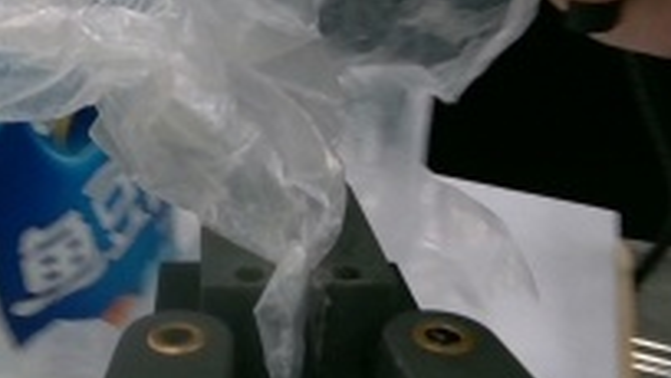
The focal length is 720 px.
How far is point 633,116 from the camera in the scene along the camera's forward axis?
1404 millimetres

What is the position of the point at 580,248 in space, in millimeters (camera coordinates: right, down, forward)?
(170, 42, 549)

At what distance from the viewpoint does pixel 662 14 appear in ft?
1.201

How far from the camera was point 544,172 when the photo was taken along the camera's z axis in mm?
1525

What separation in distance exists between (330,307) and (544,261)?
1.557 ft

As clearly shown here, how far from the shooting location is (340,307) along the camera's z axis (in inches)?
3.21

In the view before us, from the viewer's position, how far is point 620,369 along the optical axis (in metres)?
0.455

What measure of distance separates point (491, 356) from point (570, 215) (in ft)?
1.745

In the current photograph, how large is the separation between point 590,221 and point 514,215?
5.5cm

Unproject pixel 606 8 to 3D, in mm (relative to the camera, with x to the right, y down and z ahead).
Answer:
(125, -85, 363)

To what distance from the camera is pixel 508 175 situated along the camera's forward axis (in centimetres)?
155.1

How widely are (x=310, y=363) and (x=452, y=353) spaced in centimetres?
1.9

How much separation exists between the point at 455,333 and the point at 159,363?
0.030 meters

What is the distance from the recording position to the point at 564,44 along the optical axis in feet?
4.340

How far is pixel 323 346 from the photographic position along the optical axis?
0.269 ft

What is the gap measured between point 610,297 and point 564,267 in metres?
0.035

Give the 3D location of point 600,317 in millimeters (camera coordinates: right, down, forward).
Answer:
(163, 81, 489)

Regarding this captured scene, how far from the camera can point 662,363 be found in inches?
57.67
